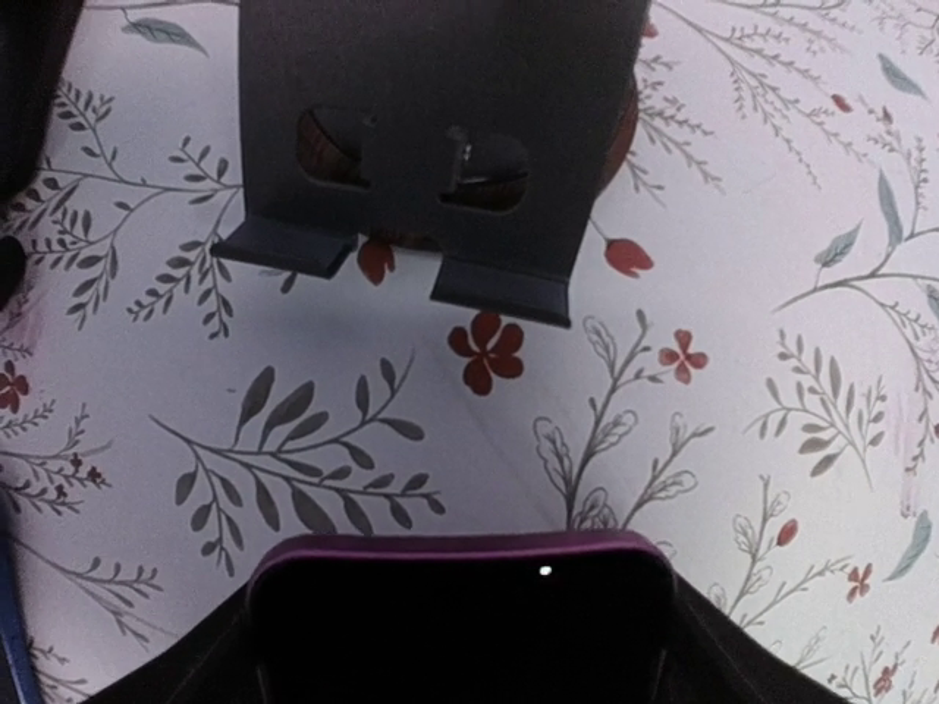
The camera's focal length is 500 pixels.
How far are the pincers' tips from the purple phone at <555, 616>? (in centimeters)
2.2 centimeters
